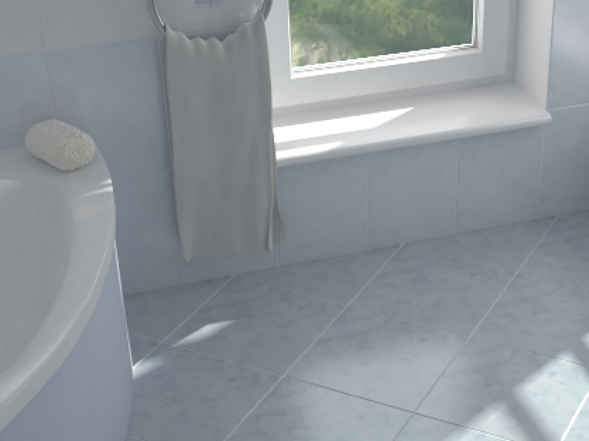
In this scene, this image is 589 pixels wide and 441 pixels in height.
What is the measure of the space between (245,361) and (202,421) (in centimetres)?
24

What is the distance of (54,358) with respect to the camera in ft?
7.41

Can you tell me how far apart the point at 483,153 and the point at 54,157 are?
116 centimetres

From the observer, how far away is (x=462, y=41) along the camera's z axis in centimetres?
341

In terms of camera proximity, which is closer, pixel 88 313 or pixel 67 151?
pixel 88 313

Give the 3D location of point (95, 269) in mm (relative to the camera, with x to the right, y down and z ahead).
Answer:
(-387, 97, 2495)

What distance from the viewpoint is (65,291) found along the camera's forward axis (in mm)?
2429

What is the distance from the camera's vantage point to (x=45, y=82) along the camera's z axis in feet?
9.63

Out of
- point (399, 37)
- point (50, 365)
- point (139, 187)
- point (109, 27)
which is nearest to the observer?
point (50, 365)

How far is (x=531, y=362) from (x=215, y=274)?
0.88m

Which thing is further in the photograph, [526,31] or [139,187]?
[526,31]

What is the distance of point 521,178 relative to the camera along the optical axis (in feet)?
11.2

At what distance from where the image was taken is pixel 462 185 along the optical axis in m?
3.38

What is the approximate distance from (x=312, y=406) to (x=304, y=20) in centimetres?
103

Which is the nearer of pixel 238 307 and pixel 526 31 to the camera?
pixel 238 307

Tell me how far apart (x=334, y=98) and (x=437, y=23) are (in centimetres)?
34

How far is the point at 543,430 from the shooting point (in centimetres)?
269

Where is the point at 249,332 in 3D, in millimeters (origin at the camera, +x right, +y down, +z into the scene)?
(-109, 275, 3074)

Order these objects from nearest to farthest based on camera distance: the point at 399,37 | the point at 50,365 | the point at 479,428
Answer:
the point at 50,365
the point at 479,428
the point at 399,37

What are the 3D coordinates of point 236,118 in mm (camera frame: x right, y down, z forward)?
(-134, -240, 3019)

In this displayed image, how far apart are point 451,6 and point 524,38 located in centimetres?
23

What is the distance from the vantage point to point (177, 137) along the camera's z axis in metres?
3.01

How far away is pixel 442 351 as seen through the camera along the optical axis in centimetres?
297
